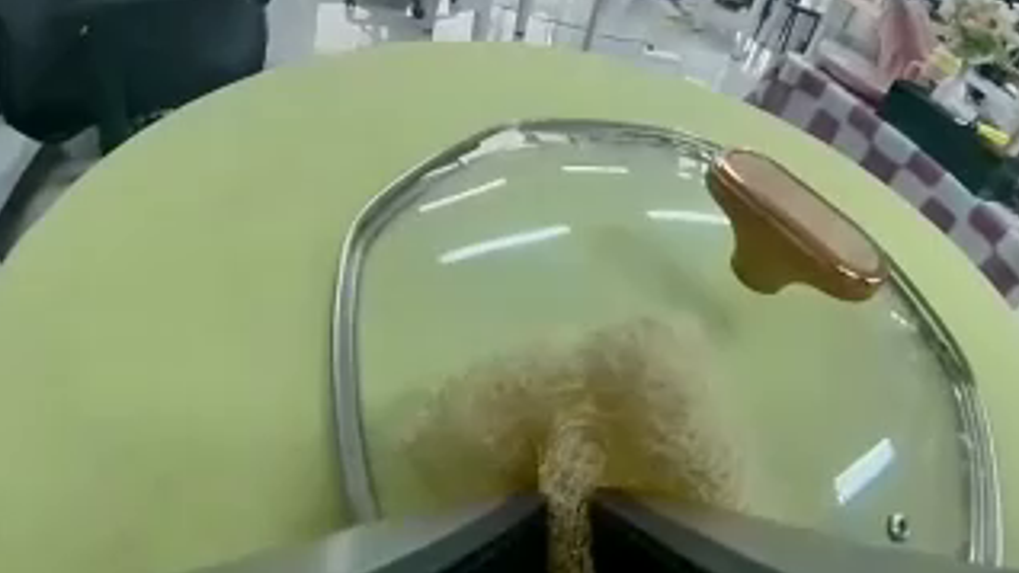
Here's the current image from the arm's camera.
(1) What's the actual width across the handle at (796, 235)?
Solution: 4.1 cm
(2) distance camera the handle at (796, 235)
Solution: 14.8 cm
